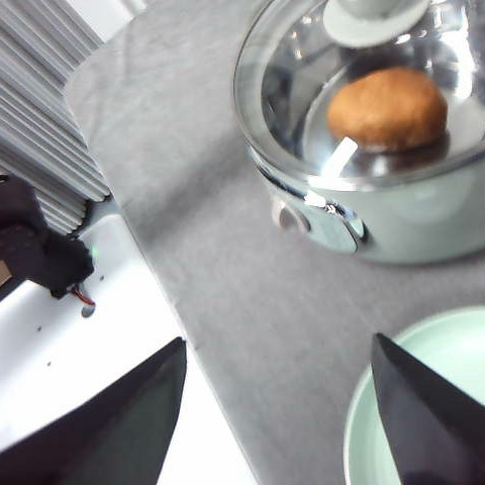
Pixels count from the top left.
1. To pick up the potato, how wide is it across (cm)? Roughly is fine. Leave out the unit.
6
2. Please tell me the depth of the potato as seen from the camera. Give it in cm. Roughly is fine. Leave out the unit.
34
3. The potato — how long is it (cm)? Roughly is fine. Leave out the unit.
9
